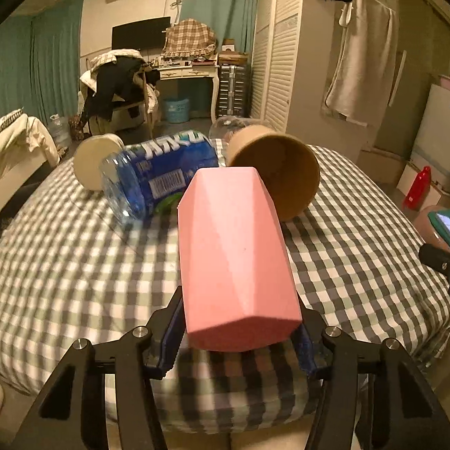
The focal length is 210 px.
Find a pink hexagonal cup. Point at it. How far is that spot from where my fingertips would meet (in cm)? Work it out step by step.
Where the fingertips would meet: pixel (235, 292), depth ≈ 13.1 cm
Pink hexagonal cup: pixel (240, 296), depth ≈ 7.6 cm
Forward = object depth − fingertip depth = 7.6 − 13.1 = -5.5 cm
Right of the fingertips ≈ 0.2 cm
Down from the fingertips ≈ -1.3 cm
Distance = √(forward² + right² + down²) = √((-5.5)² + 0.2² + (-1.3)²) = 5.7 cm
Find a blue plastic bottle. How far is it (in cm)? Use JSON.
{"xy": [150, 174], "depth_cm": 16.2}
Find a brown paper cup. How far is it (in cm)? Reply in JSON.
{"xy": [286, 164], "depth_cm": 21.9}
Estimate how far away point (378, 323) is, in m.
0.130
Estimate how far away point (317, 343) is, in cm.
7.1
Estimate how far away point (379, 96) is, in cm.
93.1
